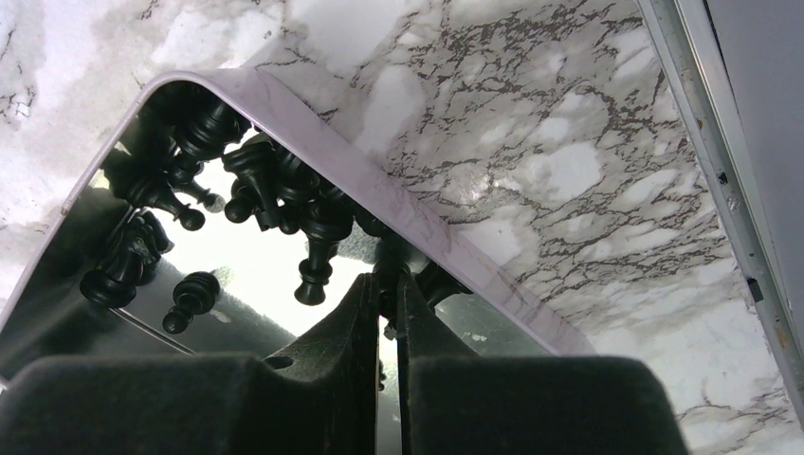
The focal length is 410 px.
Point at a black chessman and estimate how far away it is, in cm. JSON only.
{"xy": [196, 291], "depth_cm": 15.7}
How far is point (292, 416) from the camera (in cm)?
4.5
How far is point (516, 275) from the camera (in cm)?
17.1
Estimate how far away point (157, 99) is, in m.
0.103
